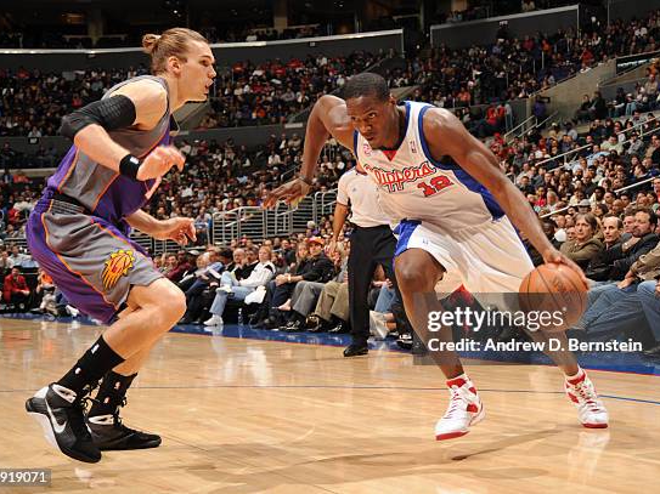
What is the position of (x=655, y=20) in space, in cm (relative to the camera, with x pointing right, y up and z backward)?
(937, 654, -2291)

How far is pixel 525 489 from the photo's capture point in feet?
8.58

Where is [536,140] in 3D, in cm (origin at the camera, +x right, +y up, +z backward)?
(476, 247, -1842)

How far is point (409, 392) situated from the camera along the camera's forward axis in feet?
16.1

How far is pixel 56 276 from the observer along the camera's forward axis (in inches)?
126

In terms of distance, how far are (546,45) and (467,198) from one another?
907 inches

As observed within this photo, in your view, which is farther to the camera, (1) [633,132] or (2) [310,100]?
(2) [310,100]

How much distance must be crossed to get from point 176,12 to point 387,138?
33.9 m

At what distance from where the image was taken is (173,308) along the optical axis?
306 cm

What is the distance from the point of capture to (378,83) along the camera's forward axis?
132 inches

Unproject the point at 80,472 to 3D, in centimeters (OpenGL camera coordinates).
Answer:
(-93, -84, -301)

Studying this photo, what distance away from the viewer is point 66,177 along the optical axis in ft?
10.5

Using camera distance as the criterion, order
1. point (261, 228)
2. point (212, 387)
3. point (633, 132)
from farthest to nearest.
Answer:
point (261, 228) > point (633, 132) > point (212, 387)

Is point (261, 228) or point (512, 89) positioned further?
point (512, 89)

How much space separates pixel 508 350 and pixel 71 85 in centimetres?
2784

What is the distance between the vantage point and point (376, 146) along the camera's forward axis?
350cm

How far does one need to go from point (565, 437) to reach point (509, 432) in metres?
0.26

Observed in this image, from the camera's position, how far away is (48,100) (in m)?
30.8

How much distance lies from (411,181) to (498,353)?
3.70m

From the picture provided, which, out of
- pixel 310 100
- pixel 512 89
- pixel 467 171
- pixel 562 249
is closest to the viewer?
pixel 467 171

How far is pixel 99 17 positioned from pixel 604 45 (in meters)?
22.0

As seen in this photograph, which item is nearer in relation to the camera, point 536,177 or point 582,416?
point 582,416

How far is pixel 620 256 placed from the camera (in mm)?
6984
